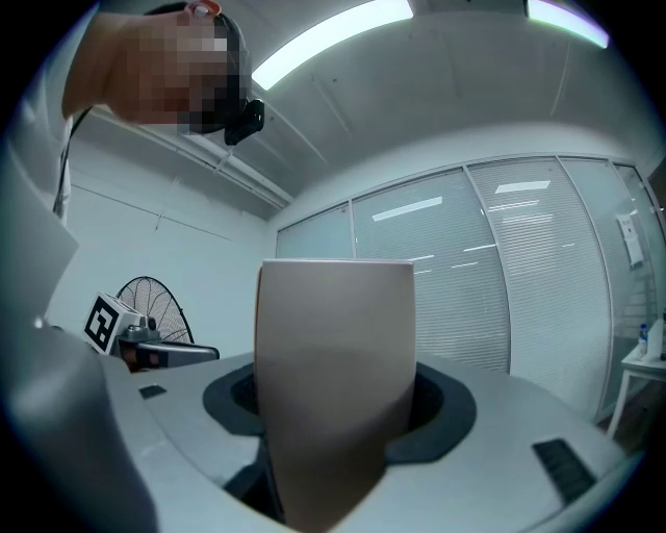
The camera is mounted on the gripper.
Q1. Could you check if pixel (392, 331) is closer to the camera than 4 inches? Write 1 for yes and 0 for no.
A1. 1

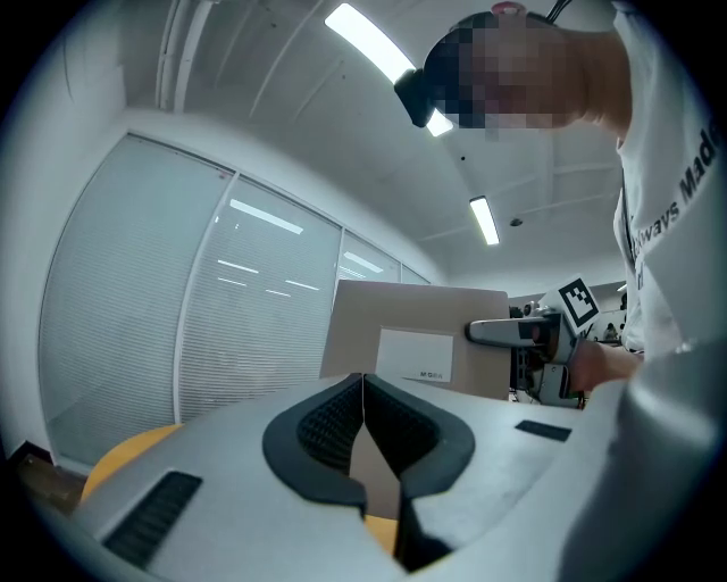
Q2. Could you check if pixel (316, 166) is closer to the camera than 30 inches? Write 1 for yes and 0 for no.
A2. 0

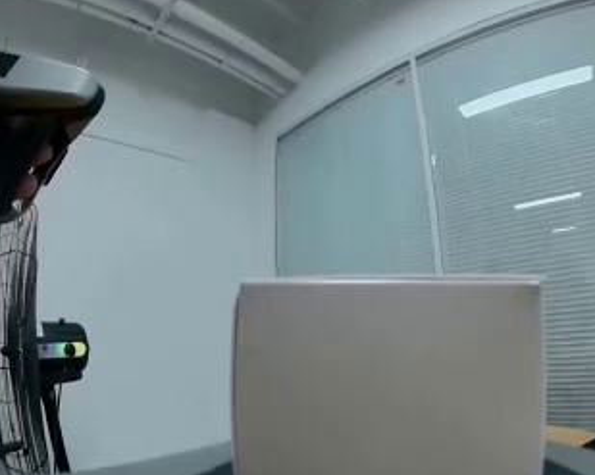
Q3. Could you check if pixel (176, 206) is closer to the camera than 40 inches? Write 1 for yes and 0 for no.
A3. 0

